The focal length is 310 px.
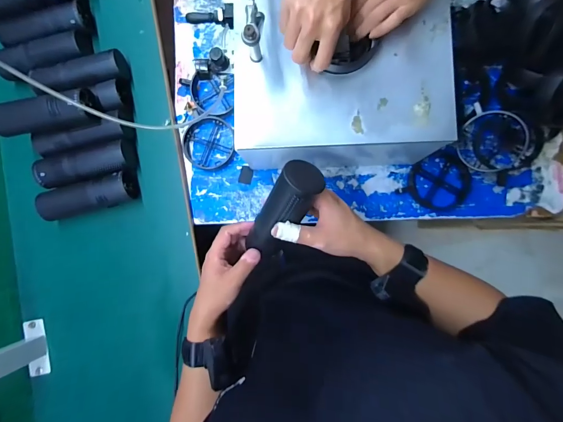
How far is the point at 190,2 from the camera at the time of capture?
0.625 m

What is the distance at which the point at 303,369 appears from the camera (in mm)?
308

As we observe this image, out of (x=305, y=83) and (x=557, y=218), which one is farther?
(x=557, y=218)

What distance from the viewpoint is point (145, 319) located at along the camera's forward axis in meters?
0.593

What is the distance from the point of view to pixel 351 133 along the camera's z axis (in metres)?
0.429

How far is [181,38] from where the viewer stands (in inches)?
24.54

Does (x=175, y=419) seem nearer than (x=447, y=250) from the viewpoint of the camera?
Yes

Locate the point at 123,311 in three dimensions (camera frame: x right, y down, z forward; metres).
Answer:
(-0.301, 0.191, 0.598)

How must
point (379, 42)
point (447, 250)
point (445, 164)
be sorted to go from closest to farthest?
point (379, 42)
point (445, 164)
point (447, 250)

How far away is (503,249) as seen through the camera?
4.061 feet

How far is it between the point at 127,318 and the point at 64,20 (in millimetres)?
567

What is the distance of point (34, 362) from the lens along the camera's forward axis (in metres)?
0.580

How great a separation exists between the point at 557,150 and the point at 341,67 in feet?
1.455

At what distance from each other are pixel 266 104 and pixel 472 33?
14.84 inches

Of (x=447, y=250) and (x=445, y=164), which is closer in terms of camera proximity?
(x=445, y=164)

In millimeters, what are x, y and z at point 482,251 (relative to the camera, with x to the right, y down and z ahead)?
(835, 168, 1303)

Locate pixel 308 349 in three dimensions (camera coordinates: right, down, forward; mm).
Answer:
(29, 148, 335)

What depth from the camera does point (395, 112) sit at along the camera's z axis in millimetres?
427

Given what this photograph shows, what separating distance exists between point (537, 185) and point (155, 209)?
70.1 centimetres

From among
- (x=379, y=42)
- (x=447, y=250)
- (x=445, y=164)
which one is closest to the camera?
(x=379, y=42)

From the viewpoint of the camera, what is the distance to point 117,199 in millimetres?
566

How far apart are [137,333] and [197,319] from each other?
0.220 meters

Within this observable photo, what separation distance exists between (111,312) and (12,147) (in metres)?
0.375
